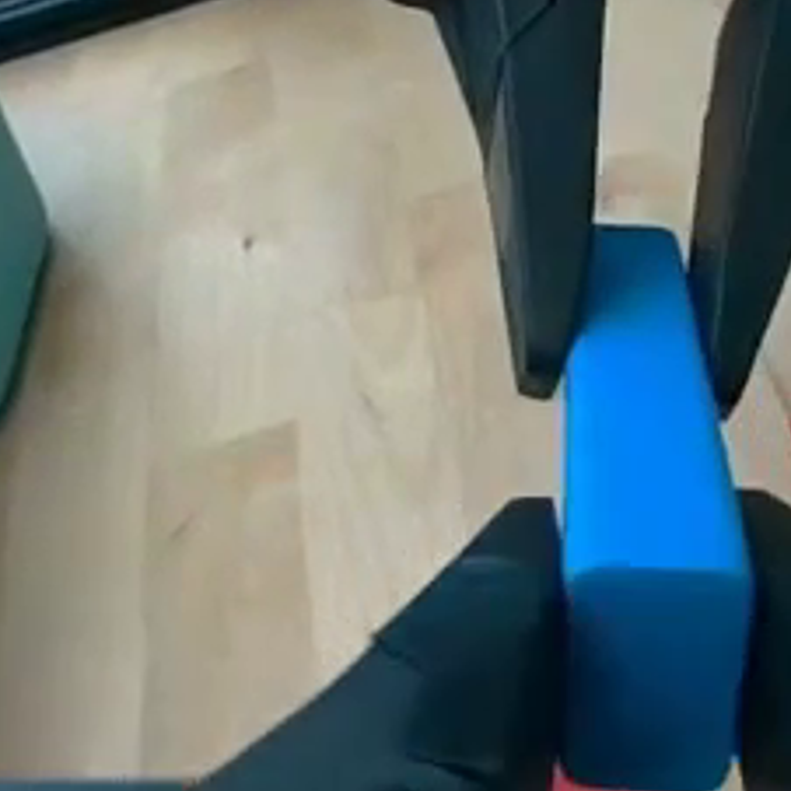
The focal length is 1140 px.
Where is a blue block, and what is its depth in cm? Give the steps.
Location: (652, 526)
Opposite edges: (565, 510), (736, 510)
Span in the image = 736 - 565 = 171 px
True span ≈ 1.4 cm
Depth = focal length × true span / span in the image = 1140 × 1.4 / 171 = 9.3 cm
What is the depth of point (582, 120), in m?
0.123
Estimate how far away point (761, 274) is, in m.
0.122
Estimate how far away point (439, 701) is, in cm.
6.6
